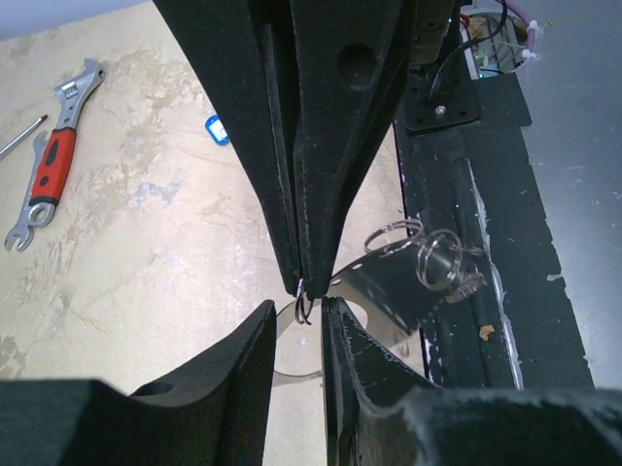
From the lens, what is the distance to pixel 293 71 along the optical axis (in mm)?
92

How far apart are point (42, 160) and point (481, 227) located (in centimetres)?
50.7

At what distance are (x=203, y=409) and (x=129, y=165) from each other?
488mm

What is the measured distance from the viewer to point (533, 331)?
304 mm

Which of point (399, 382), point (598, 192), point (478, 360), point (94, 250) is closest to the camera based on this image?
point (399, 382)

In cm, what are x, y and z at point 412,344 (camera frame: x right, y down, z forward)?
(8.1, 8.9, 33.1)

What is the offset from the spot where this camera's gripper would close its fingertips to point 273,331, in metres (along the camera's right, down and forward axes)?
(-0.010, 0.007, -0.012)

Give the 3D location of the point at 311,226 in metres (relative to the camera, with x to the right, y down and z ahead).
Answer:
(0.000, -0.002, 0.108)

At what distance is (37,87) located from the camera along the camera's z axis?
614mm

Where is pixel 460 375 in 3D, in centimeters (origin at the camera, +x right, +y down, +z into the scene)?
(11.2, 10.7, 30.9)

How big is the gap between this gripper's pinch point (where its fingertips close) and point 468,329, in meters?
0.218

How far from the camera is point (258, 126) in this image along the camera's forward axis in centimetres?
9.2

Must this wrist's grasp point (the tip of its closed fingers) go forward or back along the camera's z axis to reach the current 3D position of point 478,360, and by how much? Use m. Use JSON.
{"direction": "forward", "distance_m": 0.160}

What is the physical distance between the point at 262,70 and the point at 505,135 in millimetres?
354

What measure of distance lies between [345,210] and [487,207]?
282 mm

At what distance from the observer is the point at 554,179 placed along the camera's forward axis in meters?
0.348

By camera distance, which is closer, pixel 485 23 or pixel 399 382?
pixel 399 382

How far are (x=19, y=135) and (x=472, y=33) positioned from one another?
1.913 feet

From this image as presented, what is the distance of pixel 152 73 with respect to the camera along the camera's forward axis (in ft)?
1.832

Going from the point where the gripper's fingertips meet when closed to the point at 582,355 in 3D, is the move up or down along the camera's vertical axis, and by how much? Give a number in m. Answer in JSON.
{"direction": "down", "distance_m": 0.062}

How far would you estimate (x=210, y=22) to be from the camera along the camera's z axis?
77 millimetres

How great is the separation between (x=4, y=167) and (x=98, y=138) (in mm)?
140

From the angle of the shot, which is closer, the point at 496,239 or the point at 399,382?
the point at 399,382

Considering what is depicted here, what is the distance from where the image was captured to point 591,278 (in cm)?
30.9

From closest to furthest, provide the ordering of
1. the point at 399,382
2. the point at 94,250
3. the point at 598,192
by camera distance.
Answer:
the point at 399,382
the point at 598,192
the point at 94,250

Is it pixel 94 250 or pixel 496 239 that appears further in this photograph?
pixel 94 250

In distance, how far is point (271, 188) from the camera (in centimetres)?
10.4
